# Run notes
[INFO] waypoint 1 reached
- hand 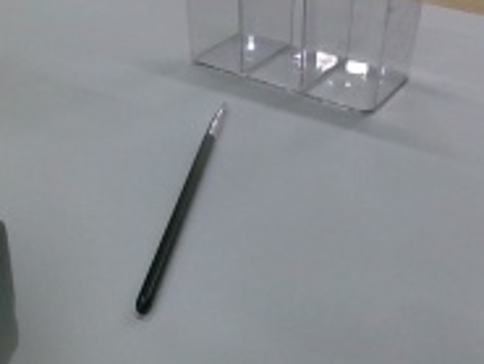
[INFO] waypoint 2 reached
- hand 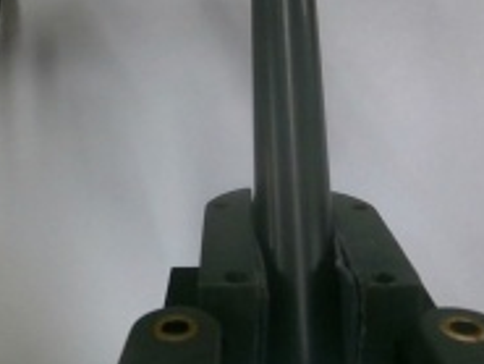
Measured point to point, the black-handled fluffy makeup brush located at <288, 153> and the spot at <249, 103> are 0.164m apart.
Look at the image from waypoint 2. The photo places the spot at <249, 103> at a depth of 0.254m.
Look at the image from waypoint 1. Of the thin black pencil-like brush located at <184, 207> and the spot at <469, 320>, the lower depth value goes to the spot at <469, 320>.
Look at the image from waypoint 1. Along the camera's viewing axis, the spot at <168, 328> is 0.196m out.
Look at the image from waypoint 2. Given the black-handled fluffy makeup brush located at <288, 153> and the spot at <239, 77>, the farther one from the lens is the spot at <239, 77>.
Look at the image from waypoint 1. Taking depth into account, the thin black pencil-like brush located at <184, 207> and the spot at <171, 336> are 0.066m apart.
